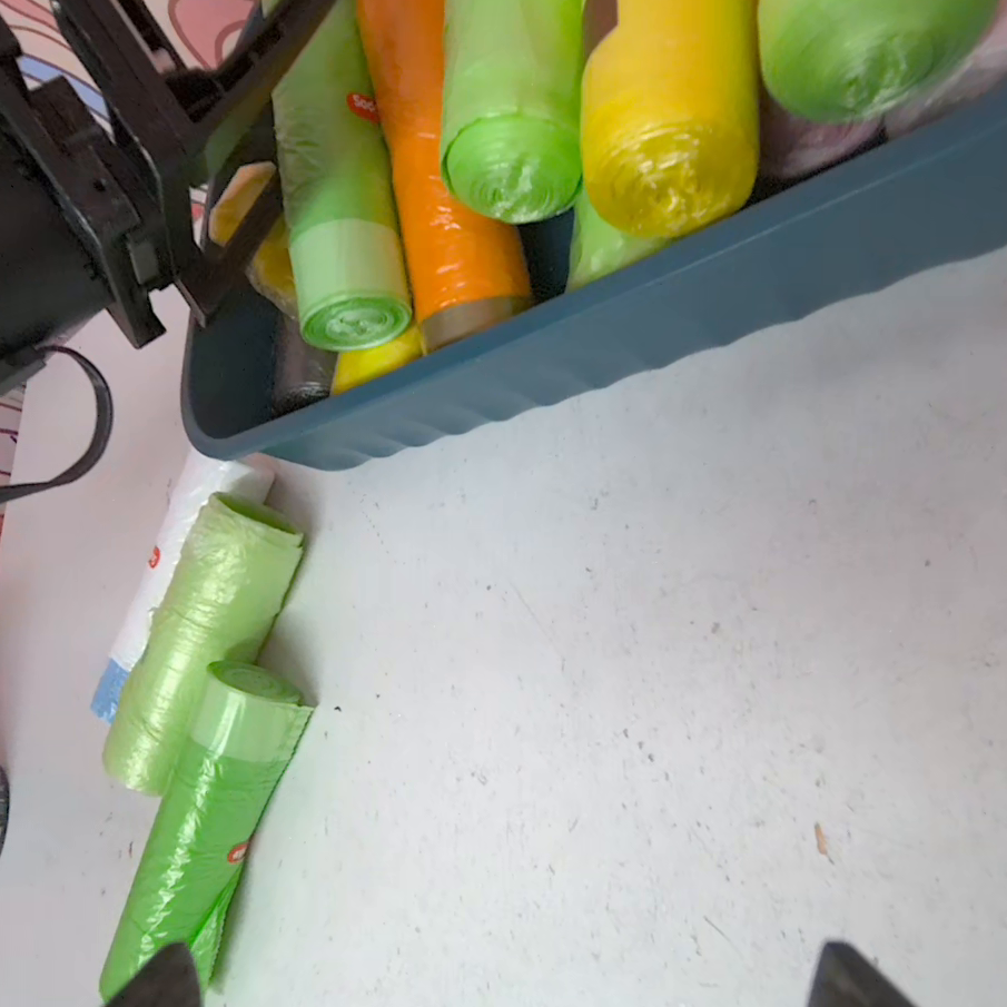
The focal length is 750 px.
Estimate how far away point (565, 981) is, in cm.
24.0
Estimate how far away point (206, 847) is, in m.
0.330
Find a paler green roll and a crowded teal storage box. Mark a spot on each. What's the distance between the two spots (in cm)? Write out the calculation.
Paler green roll: pixel (253, 714), depth ≈ 32.8 cm
Crowded teal storage box: pixel (943, 195), depth ≈ 16.4 cm
Offset in the image plane ≈ 24.8 cm
Depth offset = 32.8 - 16.4 = 16.4 cm
Distance = √(offset in the image plane² + depth offset²) = √(24.8² + 16.4²) = 29.7 cm
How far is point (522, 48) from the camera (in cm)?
22.0
